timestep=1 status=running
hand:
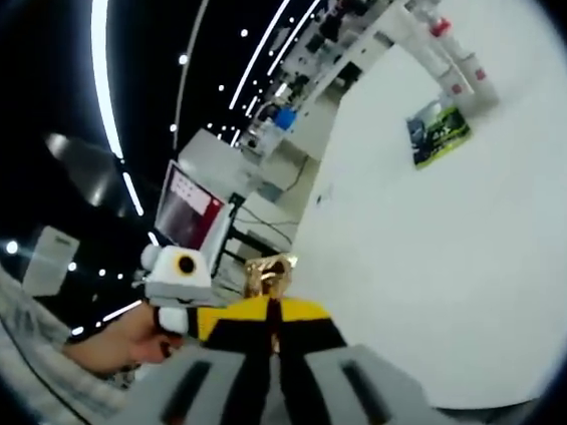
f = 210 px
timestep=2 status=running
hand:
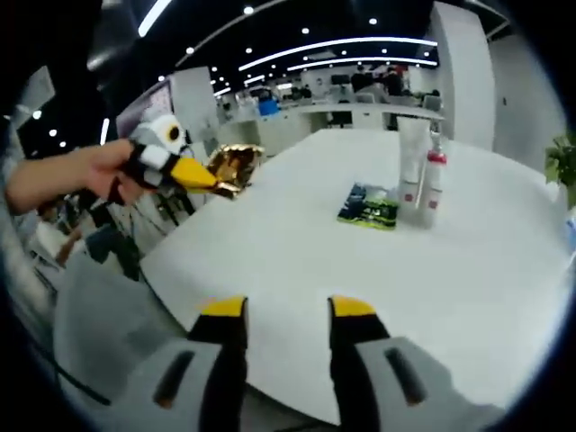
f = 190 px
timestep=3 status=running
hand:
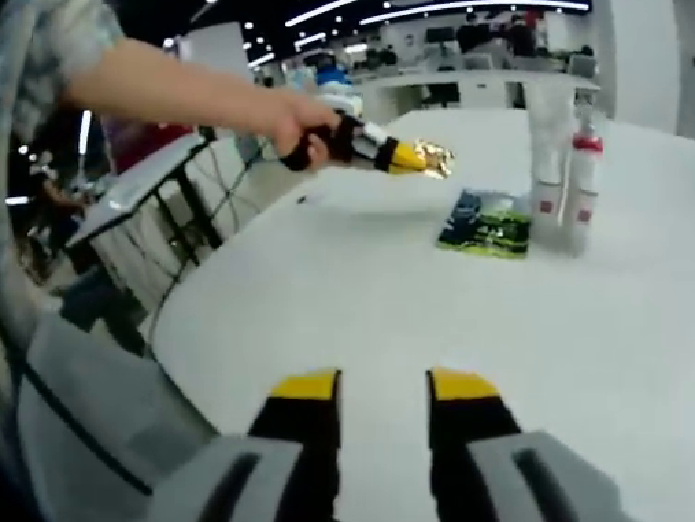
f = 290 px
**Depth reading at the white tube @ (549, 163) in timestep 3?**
0.8 feet from the camera.

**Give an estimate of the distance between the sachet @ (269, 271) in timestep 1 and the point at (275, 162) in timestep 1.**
About 12.3 feet apart.

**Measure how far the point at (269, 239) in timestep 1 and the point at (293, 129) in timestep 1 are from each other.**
Close to 5.4 feet.

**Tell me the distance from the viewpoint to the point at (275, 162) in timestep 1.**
Somewhere near 12.3 feet.

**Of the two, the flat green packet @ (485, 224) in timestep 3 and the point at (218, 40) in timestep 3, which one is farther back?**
The more distant is the point at (218, 40) in timestep 3.

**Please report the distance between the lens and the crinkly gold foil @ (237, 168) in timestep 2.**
It's roughly 0.6 feet from the lens.

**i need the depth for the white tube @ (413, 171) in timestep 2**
The depth is 0.9 feet.

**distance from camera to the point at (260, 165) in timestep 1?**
Depth: 12.4 feet.

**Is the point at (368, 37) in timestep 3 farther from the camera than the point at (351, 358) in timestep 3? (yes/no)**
Yes.

